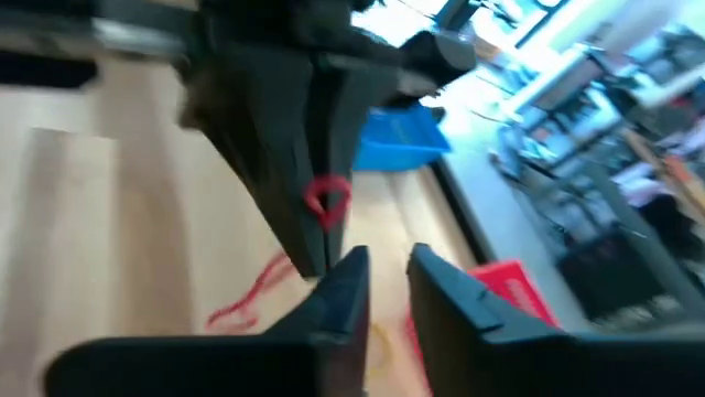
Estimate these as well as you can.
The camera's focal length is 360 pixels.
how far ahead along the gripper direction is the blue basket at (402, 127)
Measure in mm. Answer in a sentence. Projected onto the approach axis, the distance from the fingertips to the blue basket at (402, 127) comes to 387 mm.
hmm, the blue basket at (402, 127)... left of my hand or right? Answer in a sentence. With the gripper as reference, the blue basket at (402, 127) sits to the right.
